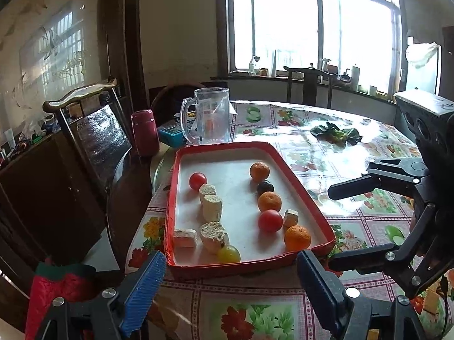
(1) Can you estimate how wide the red tomato @ [269, 220] actually is? Tell me briefly.
Solution: 3.4 cm or so.
(2) Please identify which of the red-rimmed tray @ [225, 164] and the yellow fruit @ [298, 239] is nearest the camera. Tell me briefly.
Solution: The yellow fruit, it seems.
